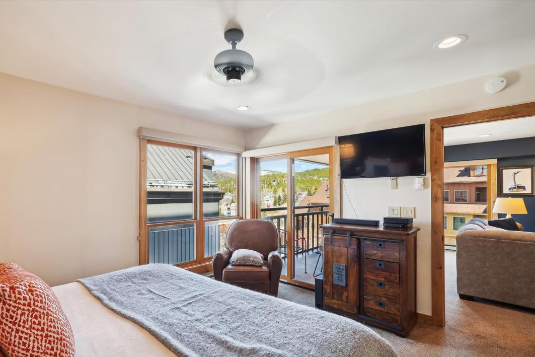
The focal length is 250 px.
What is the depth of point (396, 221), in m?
2.58
